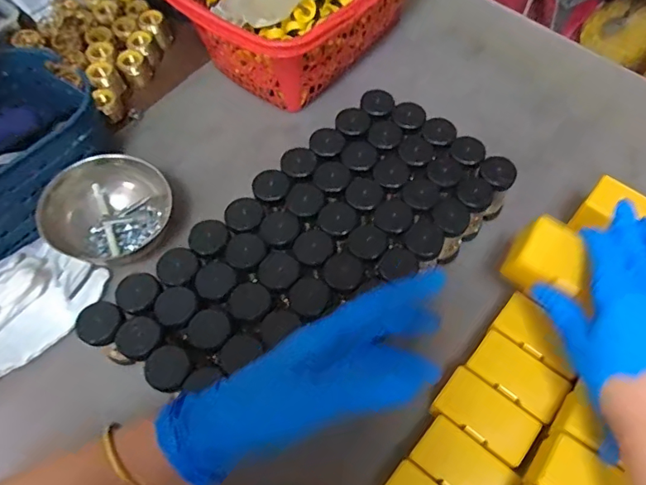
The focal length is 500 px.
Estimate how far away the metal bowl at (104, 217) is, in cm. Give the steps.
Edges: (35, 209), (172, 209)
Actual span ≈ 13.1 cm
Span in the image = 172 - 35 = 137 px
Distance from the camera = focal length * actual span / span in the image = 500 * 13.1 / 137 = 47.8 cm
